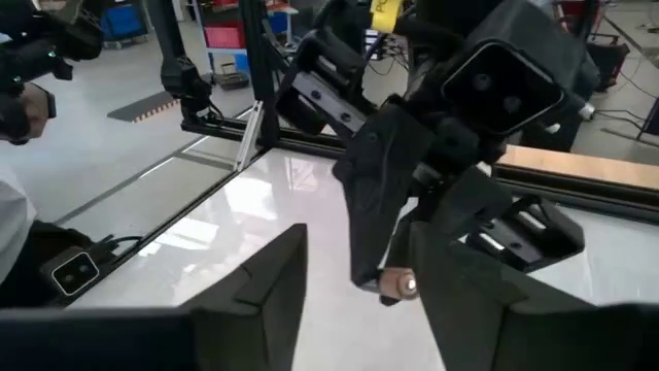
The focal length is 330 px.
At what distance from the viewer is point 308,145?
741 mm

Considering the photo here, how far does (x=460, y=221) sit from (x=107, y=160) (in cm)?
296.2

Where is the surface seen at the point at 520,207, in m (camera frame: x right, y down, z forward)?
(0.110, 0.013, 0.189)

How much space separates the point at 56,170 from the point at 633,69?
5.19m

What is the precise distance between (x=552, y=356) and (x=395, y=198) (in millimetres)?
109

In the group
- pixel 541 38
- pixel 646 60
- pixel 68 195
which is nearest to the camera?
pixel 541 38

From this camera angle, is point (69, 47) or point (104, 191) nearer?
point (69, 47)

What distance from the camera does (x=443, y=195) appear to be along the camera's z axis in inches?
6.60

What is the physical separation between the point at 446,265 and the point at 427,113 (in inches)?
4.52

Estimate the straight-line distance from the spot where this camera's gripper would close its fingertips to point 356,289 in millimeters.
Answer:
337

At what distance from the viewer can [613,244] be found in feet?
1.58

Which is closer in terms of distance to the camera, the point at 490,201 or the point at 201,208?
the point at 490,201

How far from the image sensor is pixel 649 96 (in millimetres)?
2886

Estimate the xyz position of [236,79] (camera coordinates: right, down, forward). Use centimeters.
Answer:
(-100.3, -116.7, 366.1)

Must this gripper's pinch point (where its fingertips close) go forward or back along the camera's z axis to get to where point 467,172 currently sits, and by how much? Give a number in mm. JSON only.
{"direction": "forward", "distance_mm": 56}

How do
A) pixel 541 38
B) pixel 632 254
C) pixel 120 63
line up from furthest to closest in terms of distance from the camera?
pixel 120 63 > pixel 632 254 > pixel 541 38

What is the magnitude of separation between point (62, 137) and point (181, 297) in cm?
335.1

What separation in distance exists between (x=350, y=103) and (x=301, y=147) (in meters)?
0.56

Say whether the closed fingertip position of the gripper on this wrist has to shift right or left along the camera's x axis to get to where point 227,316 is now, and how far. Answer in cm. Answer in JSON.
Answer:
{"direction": "left", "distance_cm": 2.4}

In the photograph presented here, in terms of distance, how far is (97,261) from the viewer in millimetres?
455

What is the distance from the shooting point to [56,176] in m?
2.37

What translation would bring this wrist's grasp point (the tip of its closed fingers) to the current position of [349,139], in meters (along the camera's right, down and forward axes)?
(0.002, -0.045, 0.085)

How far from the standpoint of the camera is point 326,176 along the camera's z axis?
661mm

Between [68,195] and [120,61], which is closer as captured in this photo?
[68,195]

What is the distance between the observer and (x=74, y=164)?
2.52 m

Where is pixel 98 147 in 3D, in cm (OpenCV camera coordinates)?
(-189.6, -31.3, 273.2)

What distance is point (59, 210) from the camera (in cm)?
203.2
